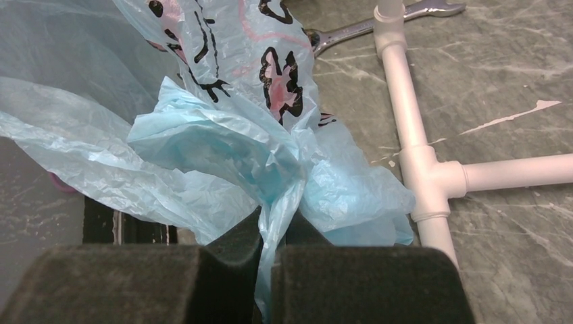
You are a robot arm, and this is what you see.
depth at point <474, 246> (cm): 26.5
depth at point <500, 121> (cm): 29.9
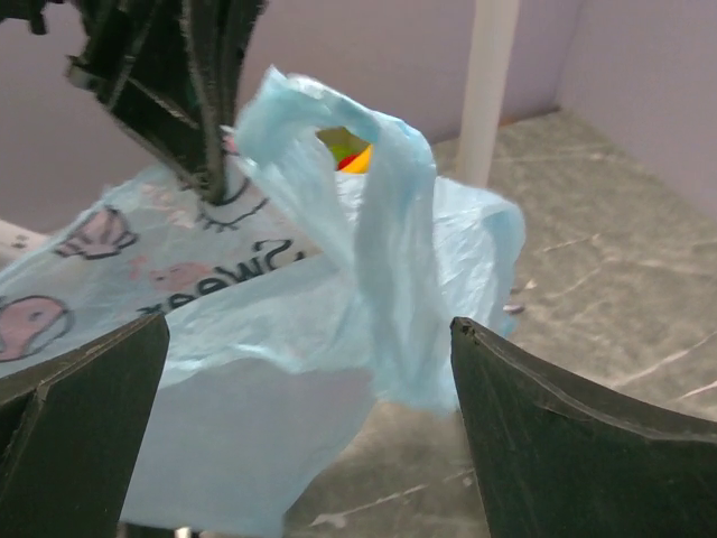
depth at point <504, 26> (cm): 30.3
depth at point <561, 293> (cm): 60.5
